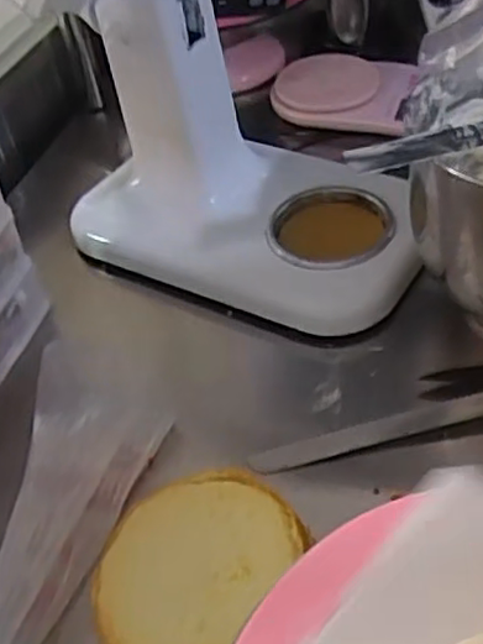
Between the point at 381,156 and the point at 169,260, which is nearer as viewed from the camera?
the point at 381,156

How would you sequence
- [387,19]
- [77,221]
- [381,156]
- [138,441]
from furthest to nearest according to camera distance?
[387,19] > [77,221] > [138,441] > [381,156]

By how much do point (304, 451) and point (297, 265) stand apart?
199 mm

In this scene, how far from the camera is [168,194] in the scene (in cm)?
79.1

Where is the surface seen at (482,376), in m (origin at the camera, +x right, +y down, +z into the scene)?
(0.206, 0.046, 0.651)

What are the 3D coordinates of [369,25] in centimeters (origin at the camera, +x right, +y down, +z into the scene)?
(17.3, -40.1, 102.1)

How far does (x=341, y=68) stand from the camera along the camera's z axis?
3.226ft

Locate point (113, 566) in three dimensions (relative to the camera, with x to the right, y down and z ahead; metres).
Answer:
(-0.081, 0.159, 0.540)

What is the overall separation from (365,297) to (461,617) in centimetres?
38.2

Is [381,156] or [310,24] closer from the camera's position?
[381,156]

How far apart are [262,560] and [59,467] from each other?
18.5 cm

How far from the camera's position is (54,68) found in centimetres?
103.4

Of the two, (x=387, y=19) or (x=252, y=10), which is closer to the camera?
(x=252, y=10)

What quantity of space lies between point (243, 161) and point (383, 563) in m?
0.527

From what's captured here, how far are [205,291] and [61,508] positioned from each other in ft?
0.837

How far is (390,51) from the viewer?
1065mm

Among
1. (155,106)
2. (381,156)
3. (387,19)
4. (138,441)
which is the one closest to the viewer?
(381,156)

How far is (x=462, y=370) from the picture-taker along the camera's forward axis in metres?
0.659

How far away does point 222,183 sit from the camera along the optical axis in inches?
33.08

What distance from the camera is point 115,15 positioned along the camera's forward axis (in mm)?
707

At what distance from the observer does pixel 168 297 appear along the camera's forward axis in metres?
0.813

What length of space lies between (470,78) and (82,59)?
589 millimetres

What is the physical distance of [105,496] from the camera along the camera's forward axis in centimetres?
63.9
